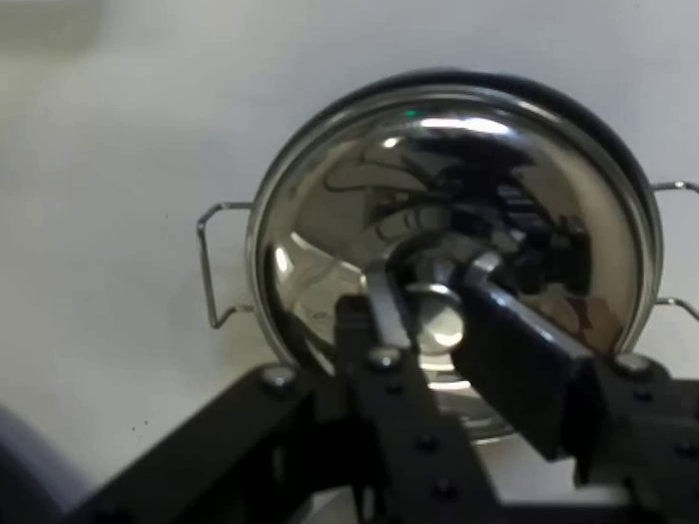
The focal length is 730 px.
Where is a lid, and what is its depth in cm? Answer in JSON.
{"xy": [454, 163], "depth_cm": 16.1}
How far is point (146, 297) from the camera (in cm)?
24.6
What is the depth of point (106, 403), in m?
0.268
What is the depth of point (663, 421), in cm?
10.8
